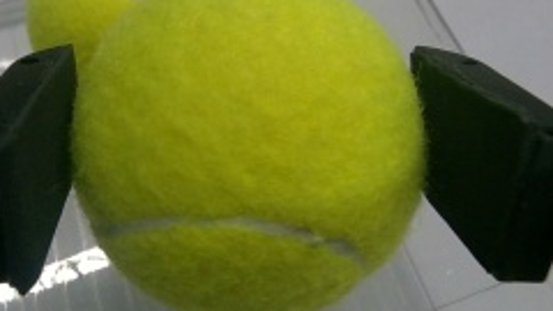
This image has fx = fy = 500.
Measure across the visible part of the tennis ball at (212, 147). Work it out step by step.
Real size ≈ 6.2 cm
Edge pixels: (72, 147), (422, 147)
Apparent size = 422 - 72 = 350 px
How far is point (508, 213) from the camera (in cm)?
7.9
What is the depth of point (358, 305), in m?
0.176
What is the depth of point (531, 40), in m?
0.233
